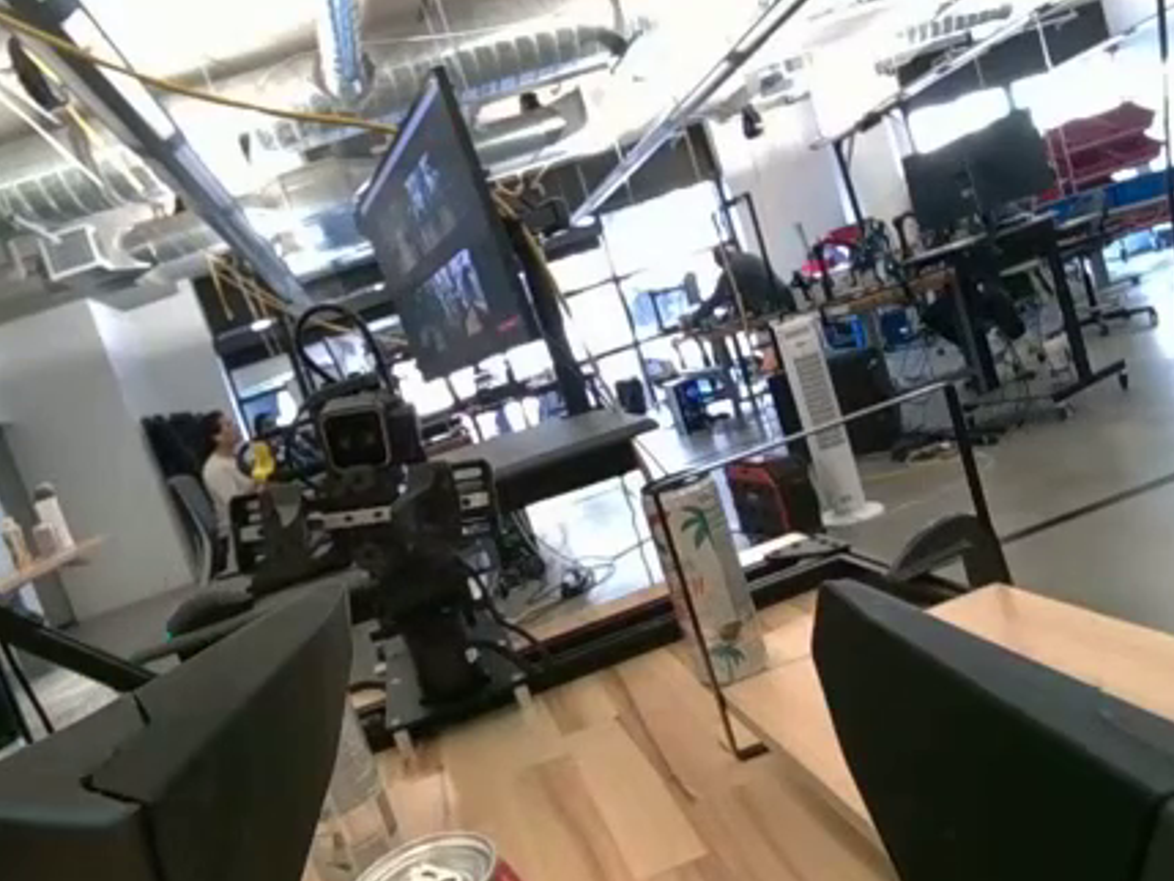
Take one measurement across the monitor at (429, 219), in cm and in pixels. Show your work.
Physical size ≈ 35.3 cm
Edge pixels: (397, 134), (483, 359)
Size in the image = √((483 − 397)² + (359 − 134)²) = 241 px
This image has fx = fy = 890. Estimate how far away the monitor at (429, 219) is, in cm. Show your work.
Depth = focal length × physical size ÷ size in the image = 890 × 35.3 ÷ 241 = 130.4 cm
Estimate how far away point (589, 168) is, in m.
5.27
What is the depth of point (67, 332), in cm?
501.5
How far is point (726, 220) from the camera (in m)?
5.16
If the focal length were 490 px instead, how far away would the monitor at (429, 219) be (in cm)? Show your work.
Depth = focal length × physical size ÷ size in the image = 490 × 35.3 ÷ 241 = 71.8 cm
